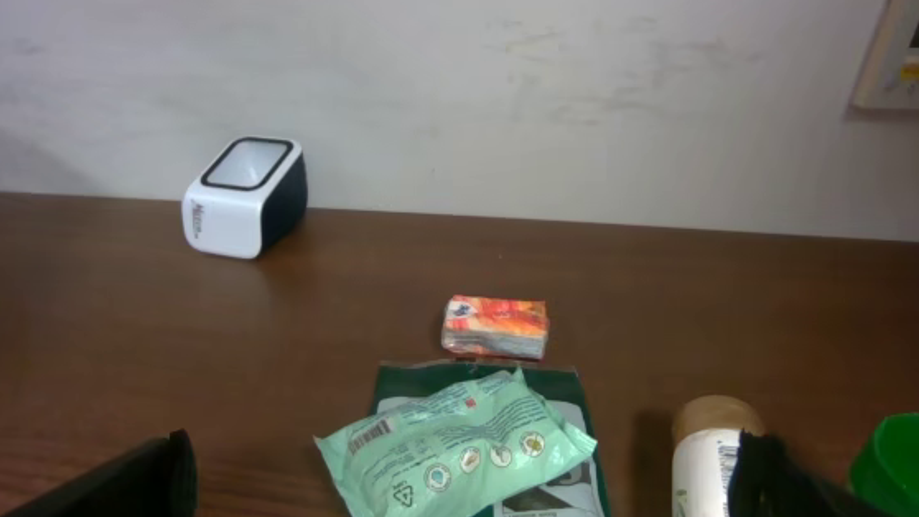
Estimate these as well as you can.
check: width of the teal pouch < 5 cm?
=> No.
